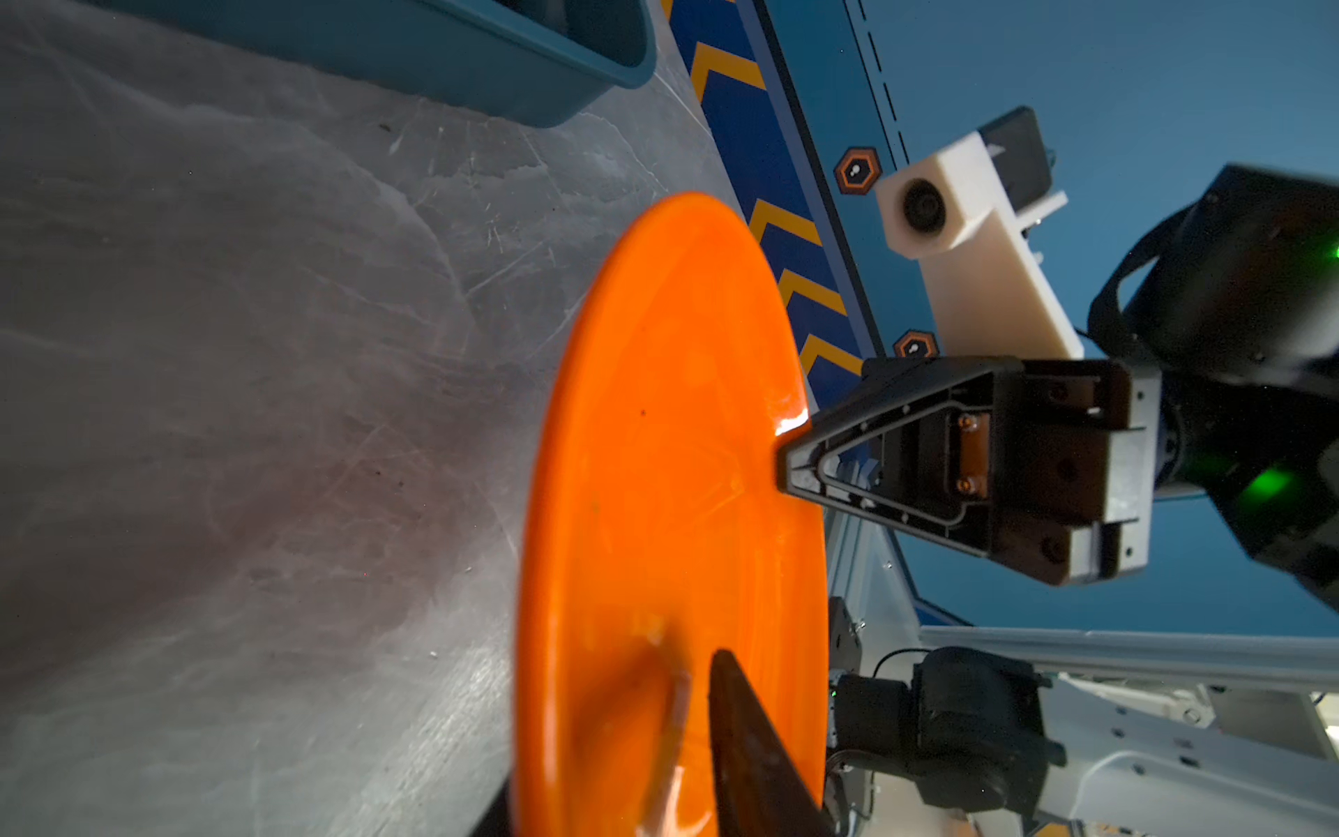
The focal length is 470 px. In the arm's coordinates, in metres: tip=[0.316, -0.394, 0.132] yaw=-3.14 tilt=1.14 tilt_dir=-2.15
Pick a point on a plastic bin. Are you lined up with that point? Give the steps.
Plastic bin: pixel (467, 54)
Spot straight below the gripper: (648, 682)
Error right in the image ≈ -0.035 m
Error up in the image ≈ 0.204 m
Image right, in the arm's axes = (cos(yaw), sin(yaw)) = (cos(-3.14), sin(-3.14)) = (-1.000, -0.002)
Image up, in the arm's axes = (-sin(yaw), cos(yaw)) = (0.002, -1.000)
Move = error right · image right + error up · image up = -0.035 · (-1.000, -0.002) + 0.204 · (0.002, -1.000) = (0.035, -0.204) m
Target = tip + move = (0.316, -0.394) + (0.035, -0.204) = (0.351, -0.598) m
Distance to move = √(0.035² + (-0.204)²) = 0.207 m
Lined up (within 0.02 m)? 0.207 ≥ 0.02, so no
